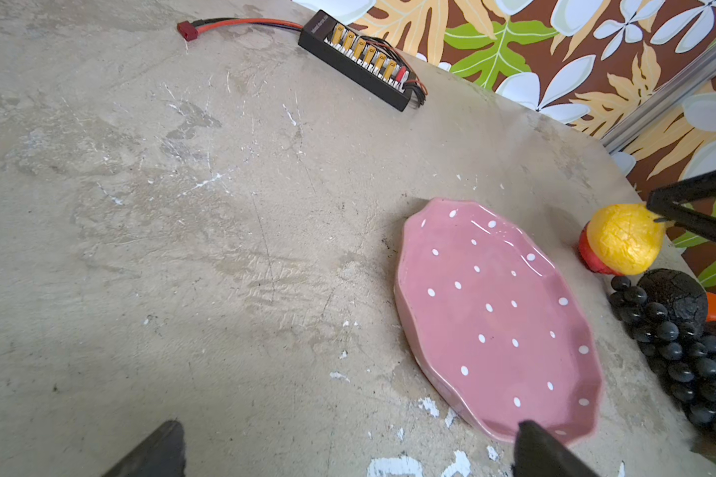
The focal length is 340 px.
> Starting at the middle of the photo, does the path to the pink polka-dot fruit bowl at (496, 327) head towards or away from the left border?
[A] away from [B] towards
[A]
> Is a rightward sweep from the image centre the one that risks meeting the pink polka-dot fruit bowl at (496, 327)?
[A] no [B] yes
[B]
